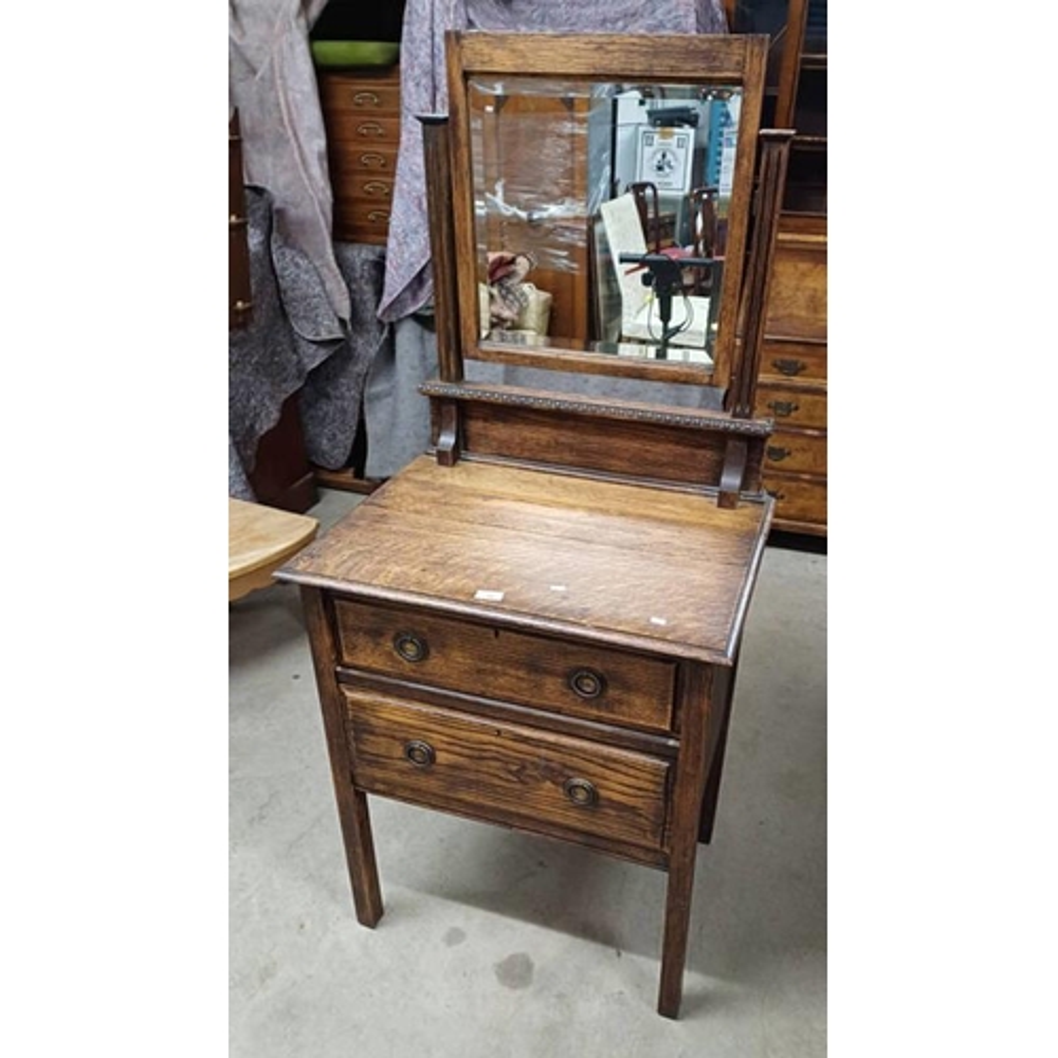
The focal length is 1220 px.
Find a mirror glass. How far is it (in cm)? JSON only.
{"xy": [602, 214], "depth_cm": 211.4}
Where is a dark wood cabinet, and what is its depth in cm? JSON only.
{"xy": [549, 568], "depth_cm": 194.8}
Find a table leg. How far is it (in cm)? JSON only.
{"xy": [684, 834], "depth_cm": 193.8}
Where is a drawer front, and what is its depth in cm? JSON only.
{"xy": [508, 663], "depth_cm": 192.5}
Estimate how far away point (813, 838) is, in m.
2.593
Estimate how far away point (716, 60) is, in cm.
186.9
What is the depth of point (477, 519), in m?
2.086
